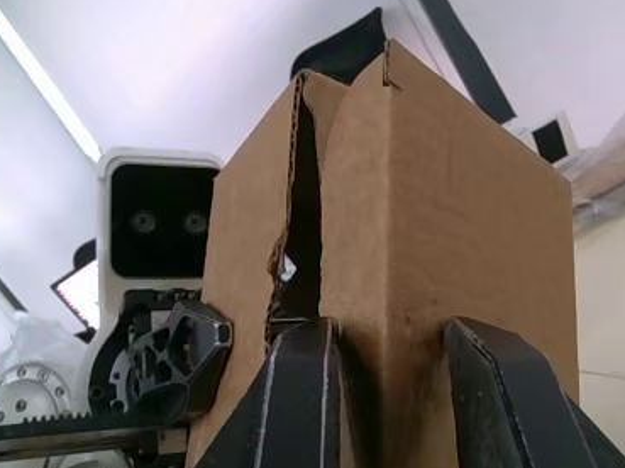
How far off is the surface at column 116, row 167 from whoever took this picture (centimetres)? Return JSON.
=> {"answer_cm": 22.4}
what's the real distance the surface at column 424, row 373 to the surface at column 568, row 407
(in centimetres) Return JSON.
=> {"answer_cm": 2.9}
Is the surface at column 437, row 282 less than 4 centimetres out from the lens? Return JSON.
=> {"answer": false}
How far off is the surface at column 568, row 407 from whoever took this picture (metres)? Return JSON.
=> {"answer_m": 0.068}
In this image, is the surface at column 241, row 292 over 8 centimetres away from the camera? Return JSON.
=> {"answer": true}
